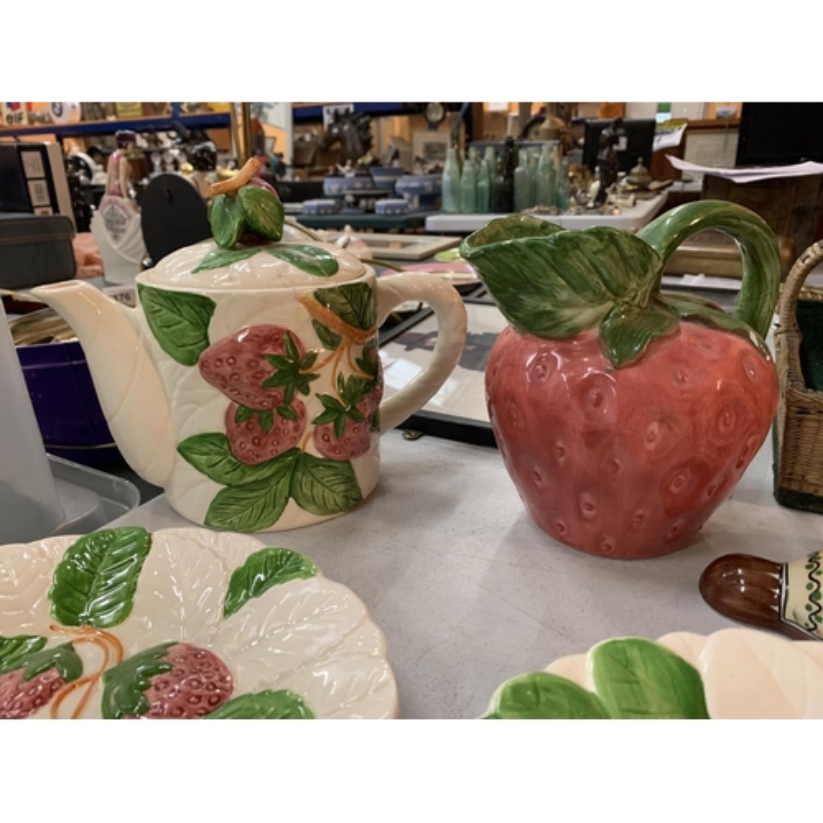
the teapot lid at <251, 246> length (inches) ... 4.8
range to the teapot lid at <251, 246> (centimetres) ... 55.4
